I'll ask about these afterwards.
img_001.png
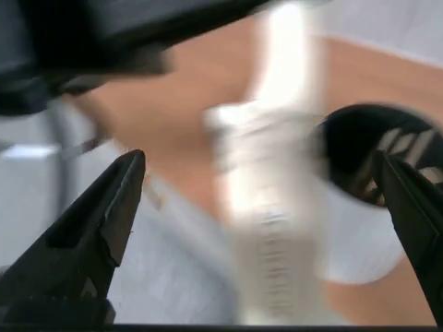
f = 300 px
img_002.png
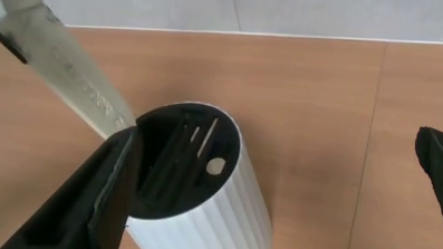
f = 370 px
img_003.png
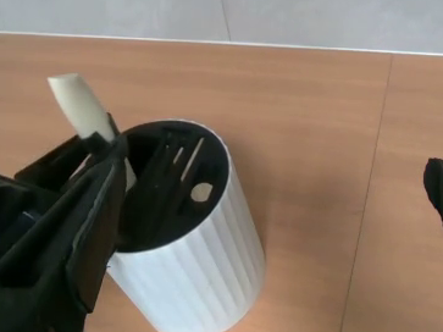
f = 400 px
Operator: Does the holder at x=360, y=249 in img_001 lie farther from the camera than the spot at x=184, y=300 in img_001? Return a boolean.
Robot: false
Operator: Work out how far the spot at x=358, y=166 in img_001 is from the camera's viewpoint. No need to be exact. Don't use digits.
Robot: three hundred nine millimetres
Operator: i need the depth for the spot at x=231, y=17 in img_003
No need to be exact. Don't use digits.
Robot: seven hundred seventy-one millimetres
